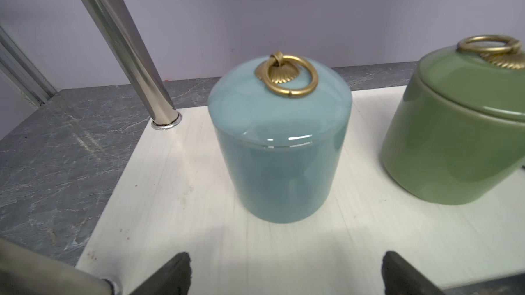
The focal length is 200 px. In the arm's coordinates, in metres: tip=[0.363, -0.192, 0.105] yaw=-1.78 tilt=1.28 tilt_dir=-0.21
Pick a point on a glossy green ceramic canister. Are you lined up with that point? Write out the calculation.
Glossy green ceramic canister: at (453, 137)
Going straight down, the gripper lands at: (282, 281)
Offset right in the image ≈ 0.095 m
Offset up in the image ≈ 0.050 m
Image right, in the arm's axes = (cos(yaw), sin(yaw)) = (cos(-1.78), sin(-1.78)) = (-0.208, -0.978)
Image up, in the arm's axes = (-sin(yaw), cos(yaw)) = (0.978, -0.208)
Move = offset right × image right + offset up × image up = 0.095 × (-0.208, -0.978) + 0.050 × (0.978, -0.208) = (0.029, -0.103) m
Target = tip + move = (0.363, -0.192) + (0.029, -0.103) = (0.392, -0.295) m
Distance to move = √(0.029² + (-0.103)²) = 0.107 m
Lined up (within 0.02 m)? 0.107 ≥ 0.02, so no
